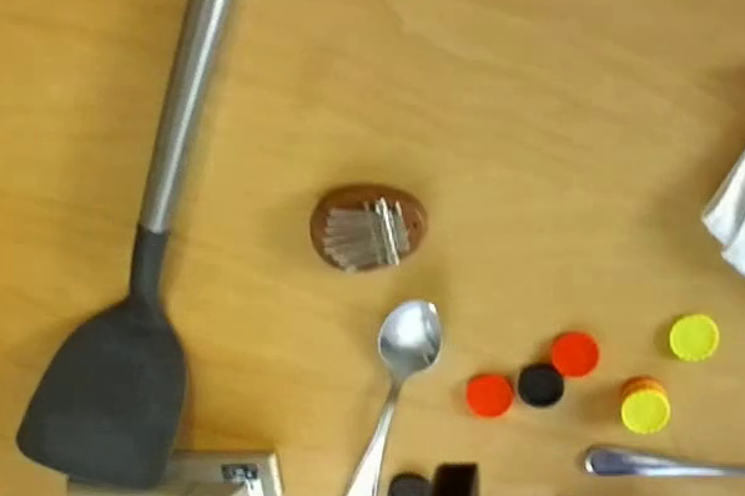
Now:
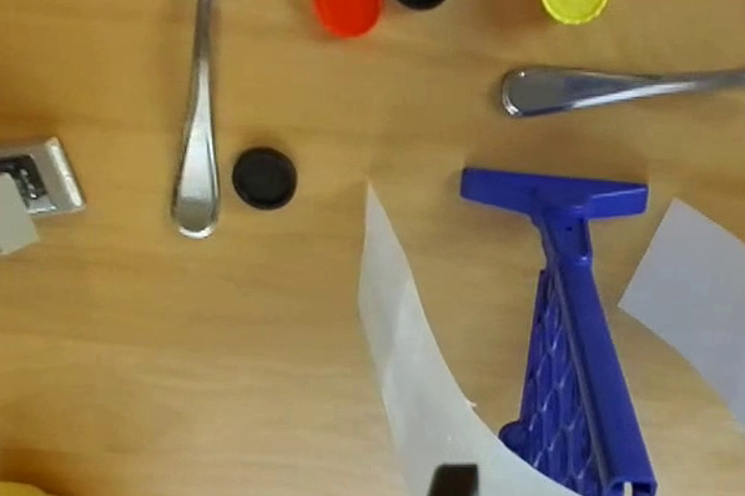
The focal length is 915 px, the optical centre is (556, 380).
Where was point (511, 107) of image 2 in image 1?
[590, 468]
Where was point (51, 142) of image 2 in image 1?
[271, 456]
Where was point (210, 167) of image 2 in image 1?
[373, 481]
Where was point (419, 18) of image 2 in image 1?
[537, 411]
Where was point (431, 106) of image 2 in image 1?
[534, 461]
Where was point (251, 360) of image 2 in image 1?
out of view
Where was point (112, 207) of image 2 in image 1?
out of view
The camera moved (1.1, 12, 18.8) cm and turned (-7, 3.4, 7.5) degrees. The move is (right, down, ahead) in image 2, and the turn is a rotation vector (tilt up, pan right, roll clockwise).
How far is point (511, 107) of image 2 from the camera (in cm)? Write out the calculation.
In image 1: (590, 468)
Lens distortion: small
Without the rotation = (590, 468) rotated by (7, -3.4, -7.5) degrees = (540, 355)
Shift in y = 355 − 107 = 248 px
Pixels from centre = 355 − 380 = -25 px
Depth = (focal length × move down − pixels from centre × move ahead) ÷ shift = (915 × 12 − (-25) × 18.8) ÷ 248 = (10980 − (-470)) ÷ 248 = 11450 ÷ 248 = 46.2 cm
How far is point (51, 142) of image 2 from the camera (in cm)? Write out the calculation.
In image 1: (271, 456)
Lens distortion: small
Without the rotation = (271, 456) rotated by (7, -3.4, -7.5) degrees = (217, 385)
Shift in y = 385 − 142 = 243 px
Pixels from centre = 385 − 380 = 5 px
Depth = (focal length × move down − pixels from centre × move ahead) ÷ shift = (915 × 12 − 5 × 18.8) ÷ 243 = (10980 − 94) ÷ 243 = 10886 ÷ 243 = 44.8 cm
